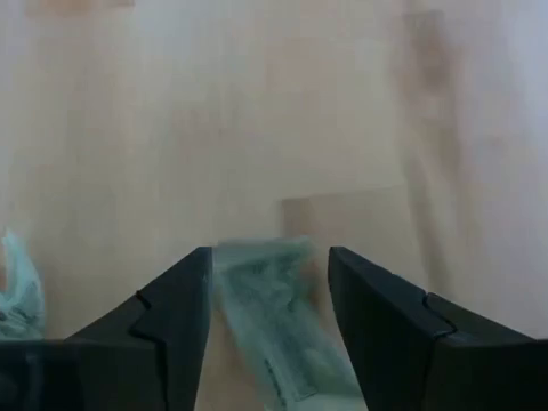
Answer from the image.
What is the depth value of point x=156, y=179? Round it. 12 cm
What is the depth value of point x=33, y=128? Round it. 12 cm
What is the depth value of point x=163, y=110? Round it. 12 cm
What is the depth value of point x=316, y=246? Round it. 12 cm
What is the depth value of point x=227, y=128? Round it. 12 cm
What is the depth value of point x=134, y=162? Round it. 12 cm
